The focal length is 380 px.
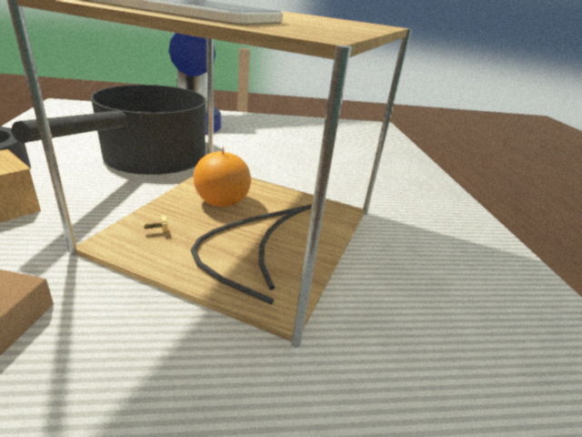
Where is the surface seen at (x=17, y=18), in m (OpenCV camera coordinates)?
(-0.205, -0.150, 0.285)

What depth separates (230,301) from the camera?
1.162 ft

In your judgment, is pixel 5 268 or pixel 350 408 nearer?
pixel 350 408

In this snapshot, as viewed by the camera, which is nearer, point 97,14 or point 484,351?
point 97,14

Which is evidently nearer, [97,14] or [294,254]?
[97,14]

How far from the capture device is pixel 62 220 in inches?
14.81

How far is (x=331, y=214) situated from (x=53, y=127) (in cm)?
33.8

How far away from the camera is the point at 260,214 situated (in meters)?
0.495

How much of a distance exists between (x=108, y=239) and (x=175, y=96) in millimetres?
353

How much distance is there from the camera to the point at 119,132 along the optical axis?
54.2cm

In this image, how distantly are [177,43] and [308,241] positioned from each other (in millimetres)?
544

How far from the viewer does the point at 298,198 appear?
0.546 meters

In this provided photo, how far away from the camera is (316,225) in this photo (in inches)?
10.32

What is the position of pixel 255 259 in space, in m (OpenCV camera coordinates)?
(-0.039, 0.045, 0.412)

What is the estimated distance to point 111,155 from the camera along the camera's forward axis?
1.871 feet

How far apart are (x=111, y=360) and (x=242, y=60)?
80.71 inches

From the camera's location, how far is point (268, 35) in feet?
0.725
